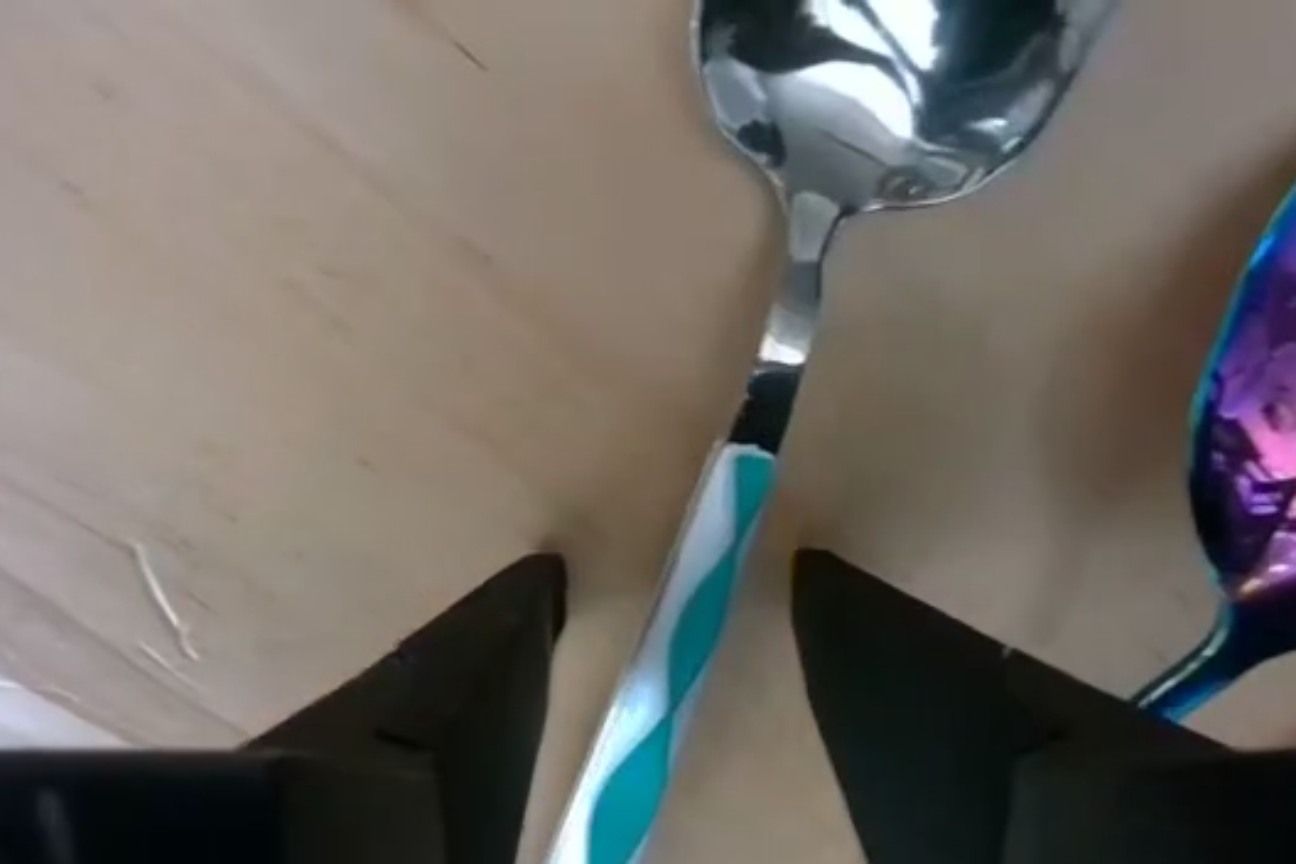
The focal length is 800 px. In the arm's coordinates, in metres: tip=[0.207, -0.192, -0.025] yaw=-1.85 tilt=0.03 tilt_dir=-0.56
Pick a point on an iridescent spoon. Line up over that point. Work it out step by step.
Iridescent spoon: pixel (1289, 418)
Where the gripper would land: (679, 586)
Gap right in the image ≈ 0.061 m
Gap up in the image ≈ 0.029 m
Image right, in the arm's axes = (cos(yaw), sin(yaw)) = (cos(-1.85), sin(-1.85)) = (-0.276, -0.961)
Image up, in the arm's axes = (-sin(yaw), cos(yaw)) = (0.961, -0.276)
Move = gap right × image right + gap up × image up = 0.061 × (-0.276, -0.961) + 0.029 × (0.961, -0.276) = (0.011, -0.067) m
Target = tip + move = (0.207, -0.192) + (0.011, -0.067) = (0.218, -0.259) m
Length of the move = √(0.011² + (-0.067)²) = 0.068 m
Lined up already (within 0.02 m)? 0.068 ≥ 0.02, so no
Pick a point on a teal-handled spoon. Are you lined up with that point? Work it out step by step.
Teal-handled spoon: pixel (798, 320)
Where the gripper would land: (679, 586)
Gap right in the image ≈ 0.012 m
Gap up in the image ≈ 0.038 m
Image right, in the arm's axes = (cos(yaw), sin(yaw)) = (cos(-1.85), sin(-1.85)) = (-0.276, -0.961)
Image up, in the arm's axes = (-sin(yaw), cos(yaw)) = (0.961, -0.276)
Move = gap right × image right + gap up × image up = 0.012 × (-0.276, -0.961) + 0.038 × (0.961, -0.276) = (0.033, -0.022) m
Target = tip + move = (0.207, -0.192) + (0.033, -0.022) = (0.240, -0.214) m
Length of the move = √(0.033² + (-0.022)²) = 0.040 m
Lined up (within 0.02 m)? 0.040 ≥ 0.02, so no
